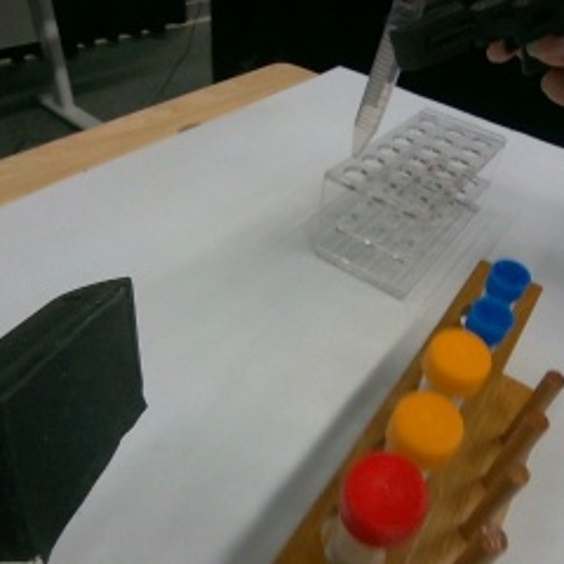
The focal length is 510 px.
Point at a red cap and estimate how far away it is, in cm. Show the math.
Pixel: (384, 497)
Edge pixels: (341, 499), (426, 499)
Span in the image = 426 - 341 = 85 px
Actual span ≈ 2.0 cm
Distance = focal length × actual span / span in the image = 510 × 2.0 / 85 = 12.0 cm
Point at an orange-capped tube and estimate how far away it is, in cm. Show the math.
Pixel: (424, 433)
Edge pixels: (396, 410), (457, 449)
Span in the image = √((457 - 396)² + (449 - 410)²) = 72 px
Actual span ≈ 2.0 cm
Distance = focal length × actual span / span in the image = 510 × 2.0 / 72 = 14.2 cm
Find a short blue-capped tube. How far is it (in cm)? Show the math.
Pixel: (489, 313)
Edge pixels: (474, 306), (507, 332)
Span in the image = √((507 - 474)² + (332 - 306)²) = 42 px
Actual span ≈ 1.5 cm
Distance = focal length × actual span / span in the image = 510 × 1.5 / 42 = 18.2 cm
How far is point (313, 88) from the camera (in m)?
0.64
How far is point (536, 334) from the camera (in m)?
0.36
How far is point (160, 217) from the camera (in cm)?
40.8
